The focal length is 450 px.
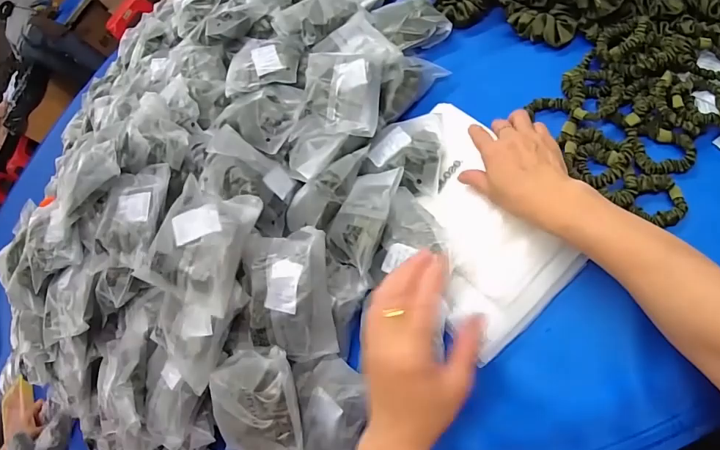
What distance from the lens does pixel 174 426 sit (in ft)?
1.418

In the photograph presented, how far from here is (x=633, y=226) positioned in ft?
0.963

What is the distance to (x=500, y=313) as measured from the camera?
1.316 feet

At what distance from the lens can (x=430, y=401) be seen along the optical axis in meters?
0.292

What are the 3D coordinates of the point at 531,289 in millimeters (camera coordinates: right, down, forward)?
(159, 59, 394)

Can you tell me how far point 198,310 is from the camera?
0.412 metres

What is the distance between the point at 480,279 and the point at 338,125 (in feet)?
0.730

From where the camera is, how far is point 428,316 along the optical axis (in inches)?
11.75

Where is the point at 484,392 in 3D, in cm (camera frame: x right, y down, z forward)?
(11.3, 15.6, 38.9)

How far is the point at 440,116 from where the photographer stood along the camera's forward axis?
50.4 cm

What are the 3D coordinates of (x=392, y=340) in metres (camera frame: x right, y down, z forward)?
(0.022, 0.080, 0.304)

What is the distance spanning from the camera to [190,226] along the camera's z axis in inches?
16.63

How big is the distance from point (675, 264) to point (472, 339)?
0.159 m

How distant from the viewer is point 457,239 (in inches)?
17.79
